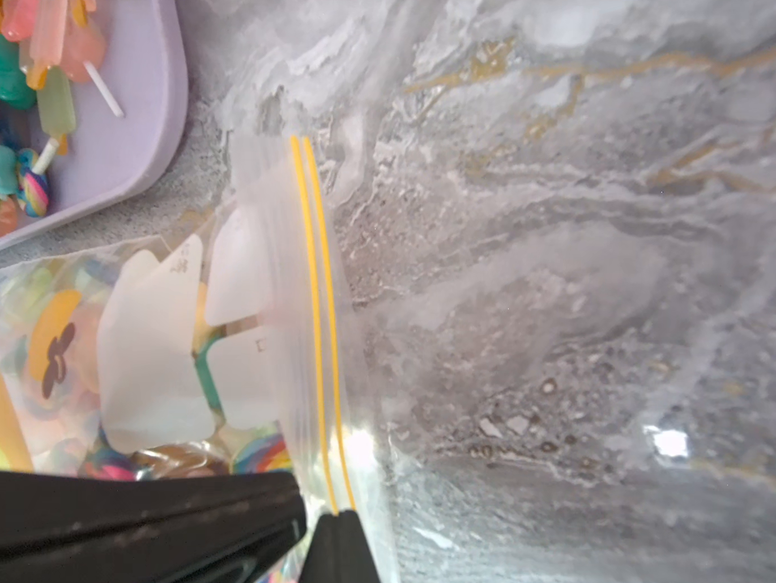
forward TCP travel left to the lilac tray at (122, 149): 0.092 m
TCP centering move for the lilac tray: left: 0.081 m, up: 0.076 m
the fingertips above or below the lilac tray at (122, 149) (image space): below
